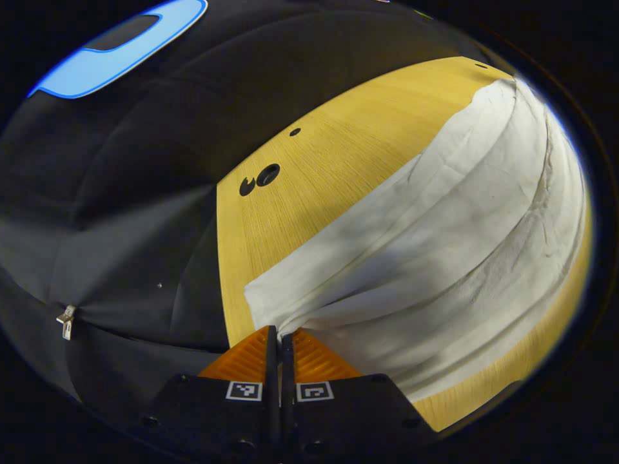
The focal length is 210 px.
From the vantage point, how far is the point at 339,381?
0.069m

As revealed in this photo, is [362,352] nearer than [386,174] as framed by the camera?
Yes

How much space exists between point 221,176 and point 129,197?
0.241 meters

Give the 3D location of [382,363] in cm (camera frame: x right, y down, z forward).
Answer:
(5.3, 10.0, 10.7)

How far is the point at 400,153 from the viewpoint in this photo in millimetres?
234

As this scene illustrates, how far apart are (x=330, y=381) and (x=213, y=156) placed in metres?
0.476

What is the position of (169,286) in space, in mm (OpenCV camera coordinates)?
(-352, 160, 422)

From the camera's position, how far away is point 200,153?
0.361 m

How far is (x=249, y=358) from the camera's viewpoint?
9.2 cm

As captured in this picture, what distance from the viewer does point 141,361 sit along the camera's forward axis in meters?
0.260

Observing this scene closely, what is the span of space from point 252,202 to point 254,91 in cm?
24.0

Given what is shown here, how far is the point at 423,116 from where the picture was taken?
0.243m

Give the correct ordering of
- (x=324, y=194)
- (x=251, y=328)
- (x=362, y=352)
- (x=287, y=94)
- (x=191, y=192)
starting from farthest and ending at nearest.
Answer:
(x=191, y=192), (x=287, y=94), (x=324, y=194), (x=251, y=328), (x=362, y=352)

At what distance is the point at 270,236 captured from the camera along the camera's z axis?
276 millimetres

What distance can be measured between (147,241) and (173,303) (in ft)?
0.630

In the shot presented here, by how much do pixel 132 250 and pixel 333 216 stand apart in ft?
1.534

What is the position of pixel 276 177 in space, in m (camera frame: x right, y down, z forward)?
(-0.056, -0.109, 0.346)

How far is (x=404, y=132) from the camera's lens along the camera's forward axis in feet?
0.814

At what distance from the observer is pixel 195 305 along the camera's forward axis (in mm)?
448

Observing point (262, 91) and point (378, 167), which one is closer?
point (378, 167)

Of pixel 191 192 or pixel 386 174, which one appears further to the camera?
pixel 191 192

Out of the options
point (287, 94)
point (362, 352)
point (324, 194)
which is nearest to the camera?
point (362, 352)

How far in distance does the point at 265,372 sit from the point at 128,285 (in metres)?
0.499
